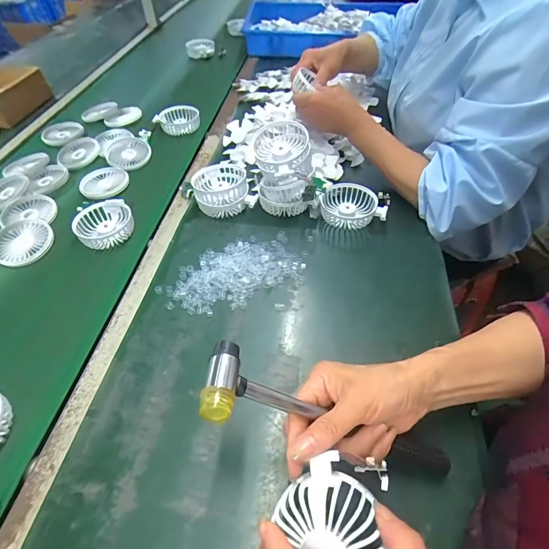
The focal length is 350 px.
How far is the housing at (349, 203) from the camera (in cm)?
56.9
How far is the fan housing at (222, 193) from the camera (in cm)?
58.5
